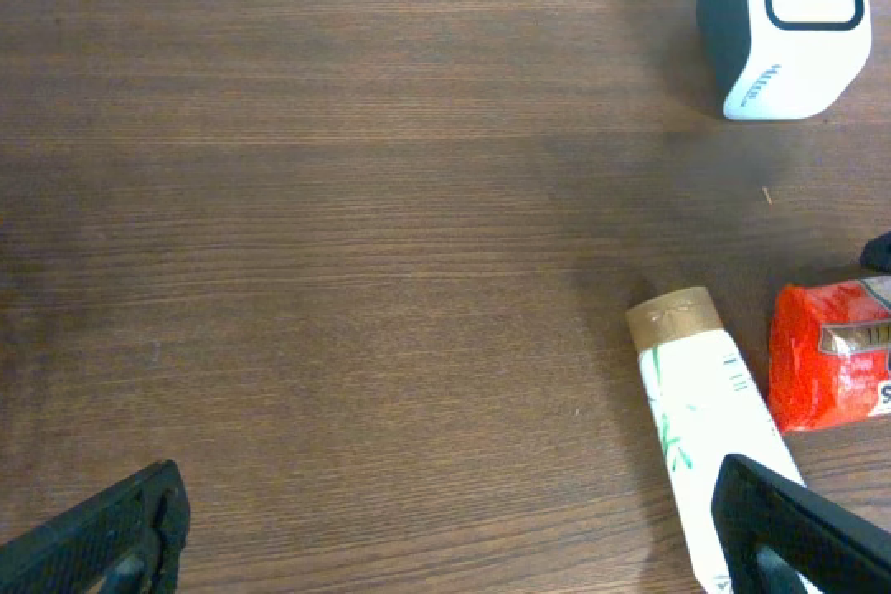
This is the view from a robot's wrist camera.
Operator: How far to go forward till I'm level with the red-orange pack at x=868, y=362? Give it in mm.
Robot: 159 millimetres along the approach axis.
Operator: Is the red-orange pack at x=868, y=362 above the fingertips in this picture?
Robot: Yes.
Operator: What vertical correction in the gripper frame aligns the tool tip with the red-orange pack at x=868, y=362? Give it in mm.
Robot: It's 77 millimetres down.
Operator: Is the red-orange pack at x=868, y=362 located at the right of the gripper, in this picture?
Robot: Yes
